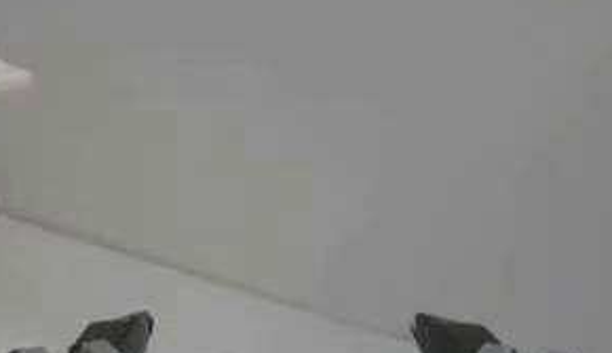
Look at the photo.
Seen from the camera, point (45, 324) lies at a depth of 45.5 cm.
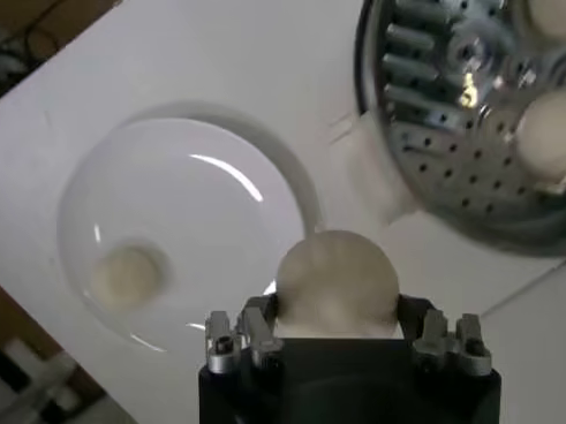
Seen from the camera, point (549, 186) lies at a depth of 32.9 cm.
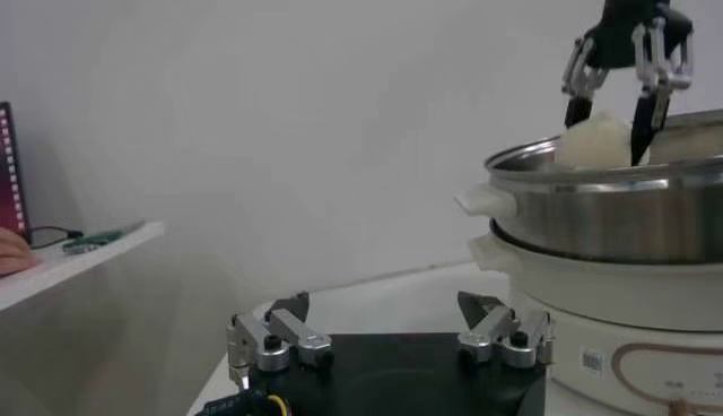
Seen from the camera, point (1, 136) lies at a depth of 65.0 cm.
